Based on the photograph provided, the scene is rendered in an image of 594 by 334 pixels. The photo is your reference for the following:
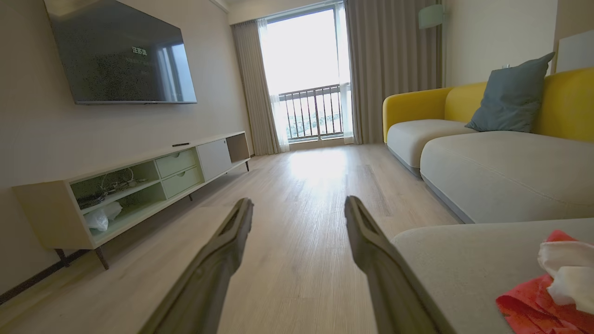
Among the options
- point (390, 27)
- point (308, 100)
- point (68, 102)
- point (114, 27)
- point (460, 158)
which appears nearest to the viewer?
point (460, 158)

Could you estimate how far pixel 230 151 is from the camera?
8.114 feet

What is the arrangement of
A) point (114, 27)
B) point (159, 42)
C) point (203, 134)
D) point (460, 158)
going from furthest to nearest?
point (203, 134) → point (159, 42) → point (114, 27) → point (460, 158)

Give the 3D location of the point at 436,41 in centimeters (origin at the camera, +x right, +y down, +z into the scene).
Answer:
(183.4, -165.5, 297.3)

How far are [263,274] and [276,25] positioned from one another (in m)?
3.662

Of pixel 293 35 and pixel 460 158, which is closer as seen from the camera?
pixel 460 158

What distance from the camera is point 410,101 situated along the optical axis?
2.508m

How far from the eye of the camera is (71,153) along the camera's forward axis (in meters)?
1.300

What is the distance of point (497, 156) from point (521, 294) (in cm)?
83.6

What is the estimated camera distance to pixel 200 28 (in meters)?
2.694

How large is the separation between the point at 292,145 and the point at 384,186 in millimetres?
2271

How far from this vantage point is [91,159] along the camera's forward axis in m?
1.395

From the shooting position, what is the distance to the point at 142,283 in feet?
3.401

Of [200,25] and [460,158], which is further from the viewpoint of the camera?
[200,25]

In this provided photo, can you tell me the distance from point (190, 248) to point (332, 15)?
11.581 ft

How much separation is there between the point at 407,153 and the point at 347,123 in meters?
1.858

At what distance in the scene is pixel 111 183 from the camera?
1.352 meters

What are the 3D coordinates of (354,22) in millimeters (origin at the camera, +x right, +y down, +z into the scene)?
(793, -1979, 3113)

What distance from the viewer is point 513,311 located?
26.6 cm

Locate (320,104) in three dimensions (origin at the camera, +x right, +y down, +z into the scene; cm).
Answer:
(38.9, -100.4, 368.7)

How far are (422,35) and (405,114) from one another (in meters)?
1.318

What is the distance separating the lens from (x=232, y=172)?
2850mm
